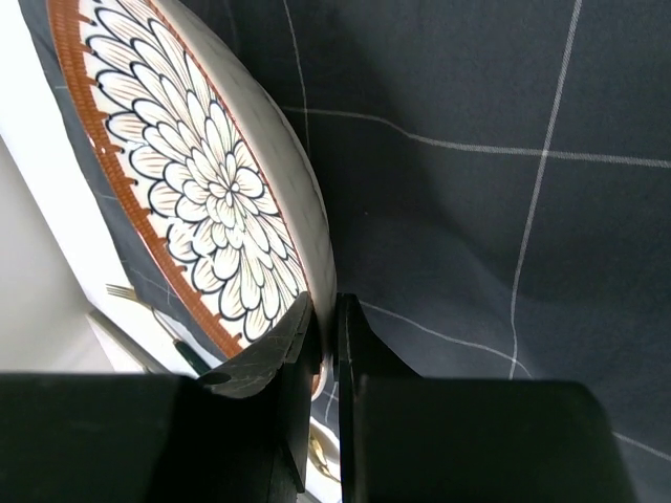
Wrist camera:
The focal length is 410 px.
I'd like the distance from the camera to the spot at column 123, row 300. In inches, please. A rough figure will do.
21 inches, roughly.
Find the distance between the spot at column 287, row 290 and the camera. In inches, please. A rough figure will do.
The camera is 8 inches from the spot at column 287, row 290.
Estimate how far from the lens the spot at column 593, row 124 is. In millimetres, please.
101 millimetres, roughly.
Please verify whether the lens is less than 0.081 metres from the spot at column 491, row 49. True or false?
false
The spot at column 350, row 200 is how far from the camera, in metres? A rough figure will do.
Maybe 0.17 metres.
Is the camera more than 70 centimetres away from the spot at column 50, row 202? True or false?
false
